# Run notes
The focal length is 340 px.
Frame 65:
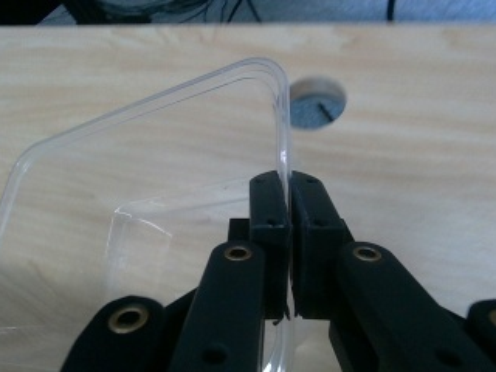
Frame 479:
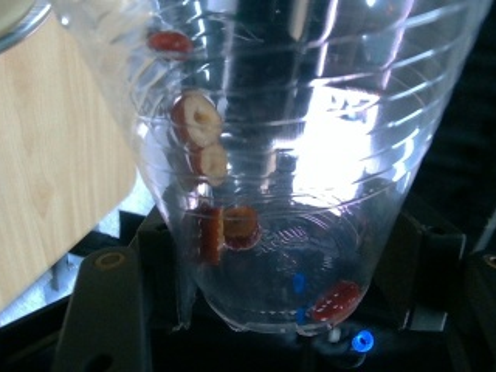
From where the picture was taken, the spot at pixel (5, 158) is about 26.7 cm away.
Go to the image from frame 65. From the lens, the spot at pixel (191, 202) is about 22.7 cm away.
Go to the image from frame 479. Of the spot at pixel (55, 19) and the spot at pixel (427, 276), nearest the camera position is the spot at pixel (427, 276).
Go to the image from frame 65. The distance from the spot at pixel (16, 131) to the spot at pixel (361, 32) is 31.9 cm.
